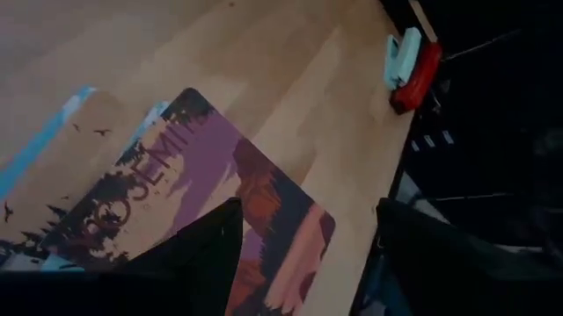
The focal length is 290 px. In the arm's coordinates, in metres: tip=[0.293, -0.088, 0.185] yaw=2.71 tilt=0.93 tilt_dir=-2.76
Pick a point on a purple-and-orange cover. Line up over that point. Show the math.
Purple-and-orange cover: pixel (176, 202)
Spot straight below the gripper: (163, 224)
Gap right in the picture: about 0.007 m
Gap up in the picture: about 0.018 m
Picture right, in the arm's axes = (cos(yaw), sin(yaw)) = (cos(2.71), sin(2.71)) = (-0.908, 0.418)
Picture up, in the arm's axes = (-sin(yaw), cos(yaw)) = (-0.418, -0.908)
Move = gap right * picture right + gap up * picture up = 0.007 * (-0.908, 0.418) + 0.018 * (-0.418, -0.908) = (-0.014, -0.013) m
Target = tip + move = (0.293, -0.088) + (-0.014, -0.013) = (0.279, -0.101) m
Distance to move = sqrt((-0.014)^2 + (-0.013)^2) = 0.019 m
Already lined up (within 0.02 m)? 0.019 < 0.02, so yes
